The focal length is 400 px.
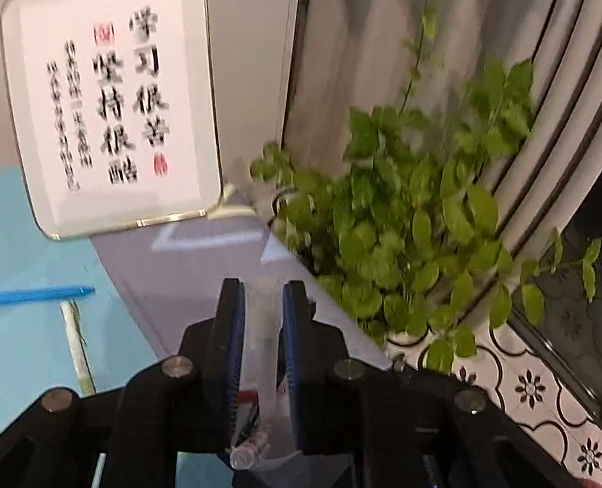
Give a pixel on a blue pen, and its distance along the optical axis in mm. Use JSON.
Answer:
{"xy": [27, 295], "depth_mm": 289}

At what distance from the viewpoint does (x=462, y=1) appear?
496mm

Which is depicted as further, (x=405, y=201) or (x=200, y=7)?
(x=405, y=201)

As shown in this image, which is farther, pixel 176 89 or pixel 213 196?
pixel 213 196

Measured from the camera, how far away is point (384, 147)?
1.758 feet

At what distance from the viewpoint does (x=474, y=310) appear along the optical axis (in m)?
0.756

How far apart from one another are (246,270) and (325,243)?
0.323 m

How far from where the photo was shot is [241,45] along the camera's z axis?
703mm

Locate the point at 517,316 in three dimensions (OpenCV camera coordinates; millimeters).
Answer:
(618, 222, 990)

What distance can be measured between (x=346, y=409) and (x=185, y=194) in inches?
12.91

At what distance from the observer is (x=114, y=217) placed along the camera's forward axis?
1.142ft

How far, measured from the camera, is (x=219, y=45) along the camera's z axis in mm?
672

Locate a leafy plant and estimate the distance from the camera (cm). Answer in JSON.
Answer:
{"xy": [421, 224], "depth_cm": 60.6}

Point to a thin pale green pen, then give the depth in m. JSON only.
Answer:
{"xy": [76, 345], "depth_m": 0.279}

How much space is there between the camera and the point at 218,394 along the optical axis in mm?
73

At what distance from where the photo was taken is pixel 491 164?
0.612m

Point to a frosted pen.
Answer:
(264, 352)

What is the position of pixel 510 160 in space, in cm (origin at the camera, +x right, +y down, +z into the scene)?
(35.6, -13.0, 58.7)

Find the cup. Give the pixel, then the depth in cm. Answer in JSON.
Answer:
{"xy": [299, 470], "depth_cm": 25.2}

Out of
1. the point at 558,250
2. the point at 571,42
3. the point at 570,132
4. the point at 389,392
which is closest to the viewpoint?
the point at 389,392

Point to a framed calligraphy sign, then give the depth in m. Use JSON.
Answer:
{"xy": [113, 96], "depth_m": 0.300}

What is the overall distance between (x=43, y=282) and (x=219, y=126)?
0.606 meters

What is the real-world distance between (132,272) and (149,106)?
15.2 centimetres
